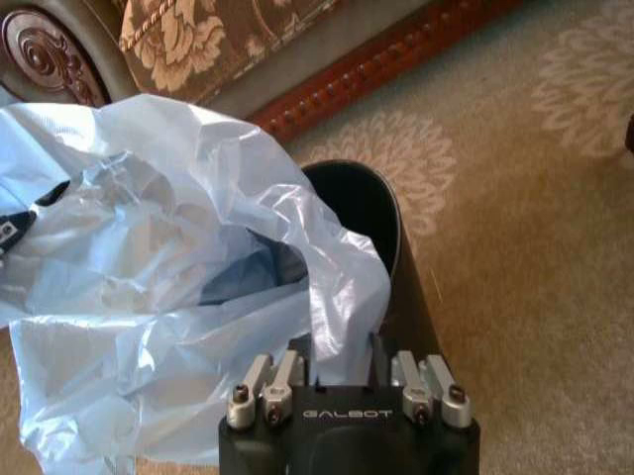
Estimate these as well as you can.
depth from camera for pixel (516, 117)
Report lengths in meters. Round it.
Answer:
~0.63m
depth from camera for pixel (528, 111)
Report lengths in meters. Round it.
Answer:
~0.62m
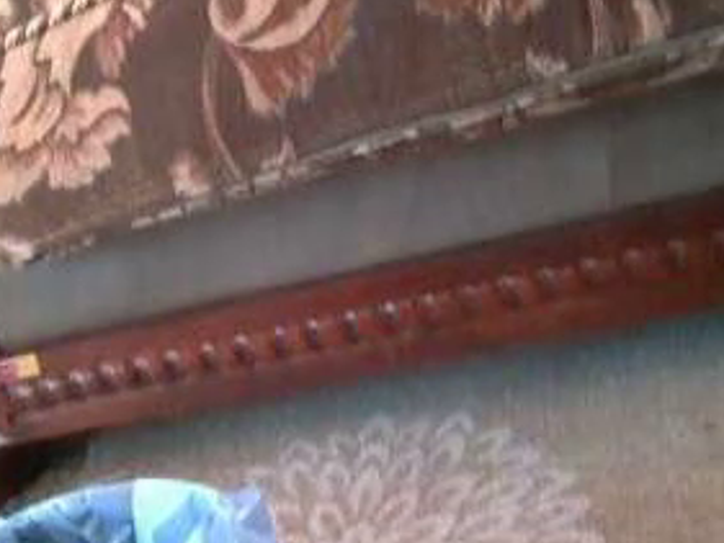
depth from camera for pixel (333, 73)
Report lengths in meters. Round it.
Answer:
~0.72m
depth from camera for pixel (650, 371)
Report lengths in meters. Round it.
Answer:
~0.90m
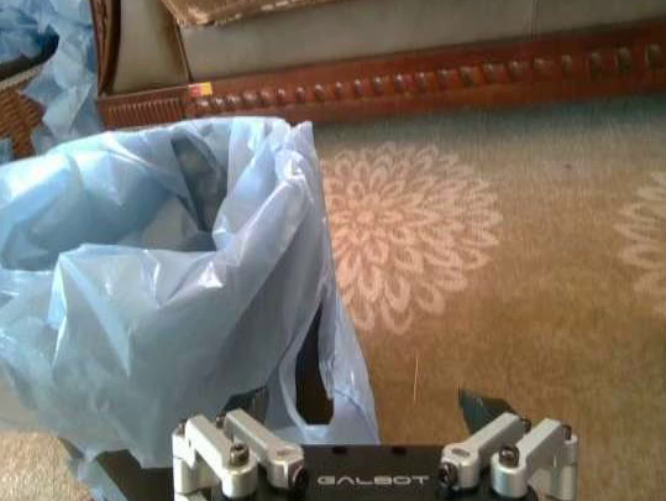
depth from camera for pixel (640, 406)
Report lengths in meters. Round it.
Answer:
~0.40m
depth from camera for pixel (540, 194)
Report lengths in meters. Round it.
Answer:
~0.65m
